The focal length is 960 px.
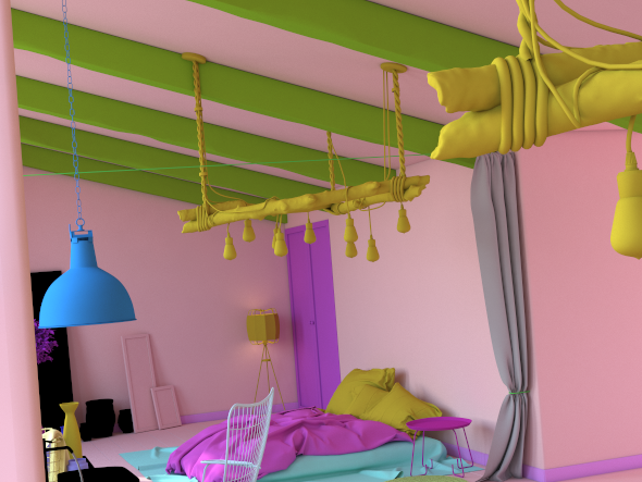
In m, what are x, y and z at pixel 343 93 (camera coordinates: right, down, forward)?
(0.18, -1.19, 7.84)

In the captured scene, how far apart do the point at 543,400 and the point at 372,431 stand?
1.89 meters

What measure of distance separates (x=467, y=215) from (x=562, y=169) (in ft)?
3.47

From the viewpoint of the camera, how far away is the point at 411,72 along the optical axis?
7.05 meters

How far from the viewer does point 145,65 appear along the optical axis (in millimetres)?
7385

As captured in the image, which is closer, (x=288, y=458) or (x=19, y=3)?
(x=19, y=3)

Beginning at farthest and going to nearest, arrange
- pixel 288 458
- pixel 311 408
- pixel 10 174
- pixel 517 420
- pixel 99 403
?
pixel 99 403 > pixel 311 408 > pixel 288 458 > pixel 517 420 > pixel 10 174

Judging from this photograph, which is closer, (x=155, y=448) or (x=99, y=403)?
(x=155, y=448)

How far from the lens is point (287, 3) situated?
5.66m

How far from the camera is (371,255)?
7.41 meters

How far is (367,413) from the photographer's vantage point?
32.3 feet

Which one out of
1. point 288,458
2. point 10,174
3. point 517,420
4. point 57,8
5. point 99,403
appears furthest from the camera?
point 99,403

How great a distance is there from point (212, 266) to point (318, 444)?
4.86 m

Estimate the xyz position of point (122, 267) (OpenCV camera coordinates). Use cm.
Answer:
(-267, 35, 1288)

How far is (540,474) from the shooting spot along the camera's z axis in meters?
8.09

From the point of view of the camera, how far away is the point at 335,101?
313 inches

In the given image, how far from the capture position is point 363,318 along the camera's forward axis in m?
11.3

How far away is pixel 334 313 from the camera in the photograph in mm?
12167

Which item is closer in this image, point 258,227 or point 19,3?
point 19,3

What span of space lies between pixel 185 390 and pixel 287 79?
256 inches

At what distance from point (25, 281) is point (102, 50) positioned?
675 centimetres

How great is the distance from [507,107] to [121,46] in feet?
19.0

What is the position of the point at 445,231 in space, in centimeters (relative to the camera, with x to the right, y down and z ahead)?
(120, -9, 939)
